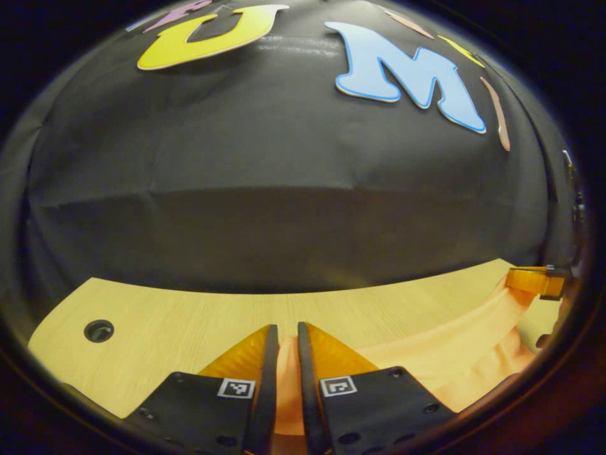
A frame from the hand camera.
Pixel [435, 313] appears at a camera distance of 26.0 centimeters.
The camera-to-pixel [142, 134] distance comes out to 22.5 centimeters.
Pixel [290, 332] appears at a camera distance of 23.3 centimeters.
